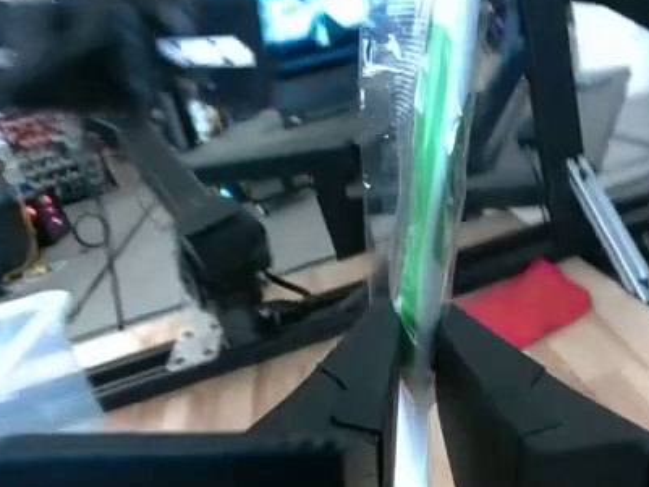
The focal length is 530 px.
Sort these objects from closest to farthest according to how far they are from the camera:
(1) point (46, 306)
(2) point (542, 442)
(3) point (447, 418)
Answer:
(2) point (542, 442)
(3) point (447, 418)
(1) point (46, 306)

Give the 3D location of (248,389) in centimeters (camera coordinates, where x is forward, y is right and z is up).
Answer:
(50.7, -7.1, -13.8)

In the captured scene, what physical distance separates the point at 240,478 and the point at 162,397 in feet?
1.787

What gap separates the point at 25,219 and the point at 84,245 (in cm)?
50.4

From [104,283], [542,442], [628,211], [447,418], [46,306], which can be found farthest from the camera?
[104,283]

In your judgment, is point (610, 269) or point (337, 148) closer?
point (610, 269)

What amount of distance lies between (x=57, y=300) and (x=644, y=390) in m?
0.456

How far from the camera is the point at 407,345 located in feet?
0.316

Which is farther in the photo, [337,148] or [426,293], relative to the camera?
[337,148]

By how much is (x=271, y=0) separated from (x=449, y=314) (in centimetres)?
82.2

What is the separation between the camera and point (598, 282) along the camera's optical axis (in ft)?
1.599

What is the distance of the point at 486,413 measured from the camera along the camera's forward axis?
69mm

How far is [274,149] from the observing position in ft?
2.737

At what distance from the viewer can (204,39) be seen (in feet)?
0.904

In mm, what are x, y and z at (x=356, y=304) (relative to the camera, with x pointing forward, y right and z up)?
(543, 35, -63)

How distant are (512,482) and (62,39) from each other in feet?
0.915

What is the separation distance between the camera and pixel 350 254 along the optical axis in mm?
869

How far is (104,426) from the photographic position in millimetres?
524

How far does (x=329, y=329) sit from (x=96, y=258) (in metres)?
3.804

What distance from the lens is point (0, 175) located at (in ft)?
14.679

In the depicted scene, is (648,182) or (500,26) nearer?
(500,26)

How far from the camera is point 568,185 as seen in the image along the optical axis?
509 mm

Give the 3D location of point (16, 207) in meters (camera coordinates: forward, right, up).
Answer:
(4.262, -2.386, 0.280)
